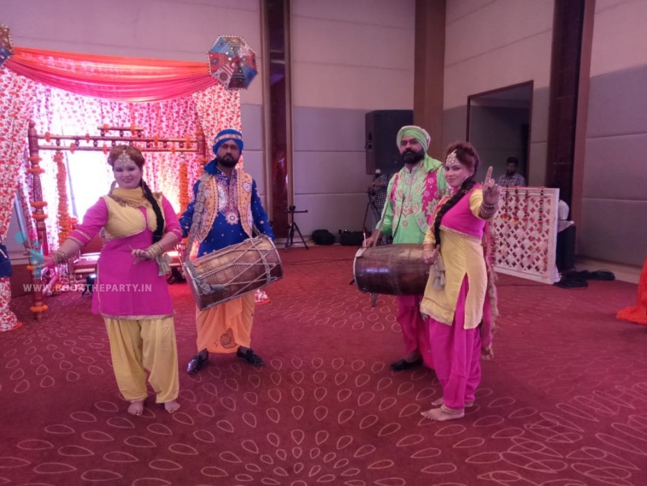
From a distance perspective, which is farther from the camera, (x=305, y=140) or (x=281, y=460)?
(x=305, y=140)

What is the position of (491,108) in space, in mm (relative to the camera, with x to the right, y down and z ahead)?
(2782, -2218, 7797)

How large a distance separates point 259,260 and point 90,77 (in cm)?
291

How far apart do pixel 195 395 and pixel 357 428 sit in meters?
0.95

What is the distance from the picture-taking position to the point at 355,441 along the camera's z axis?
214cm

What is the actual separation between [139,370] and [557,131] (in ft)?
18.4

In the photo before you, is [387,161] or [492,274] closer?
[492,274]

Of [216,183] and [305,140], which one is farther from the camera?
[305,140]

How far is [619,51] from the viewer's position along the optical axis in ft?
17.1

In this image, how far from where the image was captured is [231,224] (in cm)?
286

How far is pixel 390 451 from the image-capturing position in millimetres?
2062

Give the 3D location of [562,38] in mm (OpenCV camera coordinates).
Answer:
(2923, -2497, 5758)

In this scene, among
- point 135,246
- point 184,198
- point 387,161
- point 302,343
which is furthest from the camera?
point 387,161

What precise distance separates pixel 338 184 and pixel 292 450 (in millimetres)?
6520

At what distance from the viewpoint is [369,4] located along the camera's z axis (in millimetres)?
7984

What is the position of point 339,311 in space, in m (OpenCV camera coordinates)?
(0.14, 0.61, 4.20)

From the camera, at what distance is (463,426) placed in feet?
7.37

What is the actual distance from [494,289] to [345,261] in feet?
14.1

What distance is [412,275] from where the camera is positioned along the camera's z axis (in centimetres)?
243

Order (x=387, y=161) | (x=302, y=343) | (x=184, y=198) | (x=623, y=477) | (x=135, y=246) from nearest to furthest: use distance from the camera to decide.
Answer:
1. (x=623, y=477)
2. (x=135, y=246)
3. (x=302, y=343)
4. (x=184, y=198)
5. (x=387, y=161)

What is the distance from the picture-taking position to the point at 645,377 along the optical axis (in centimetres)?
278

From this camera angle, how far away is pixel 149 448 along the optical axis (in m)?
2.11

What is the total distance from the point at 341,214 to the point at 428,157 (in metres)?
5.61
